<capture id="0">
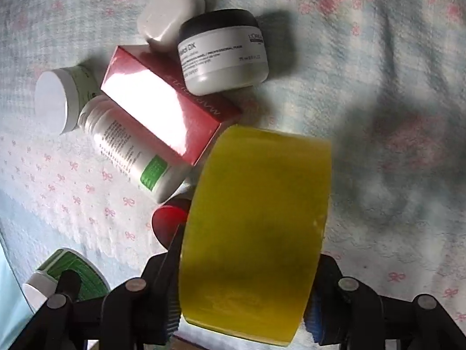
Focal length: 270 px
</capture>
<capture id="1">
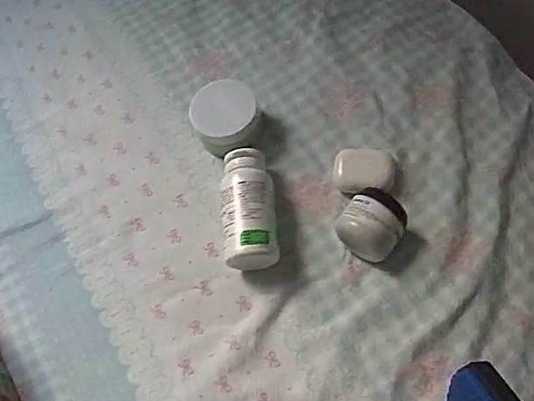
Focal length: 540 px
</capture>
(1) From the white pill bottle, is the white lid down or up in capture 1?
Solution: up
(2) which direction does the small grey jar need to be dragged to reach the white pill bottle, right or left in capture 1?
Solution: left
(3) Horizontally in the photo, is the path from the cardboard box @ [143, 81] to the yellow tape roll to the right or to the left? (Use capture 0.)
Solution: right
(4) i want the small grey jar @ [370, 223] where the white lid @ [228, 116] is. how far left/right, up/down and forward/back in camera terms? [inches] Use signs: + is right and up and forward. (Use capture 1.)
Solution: [-4.6, 4.1, 3.2]
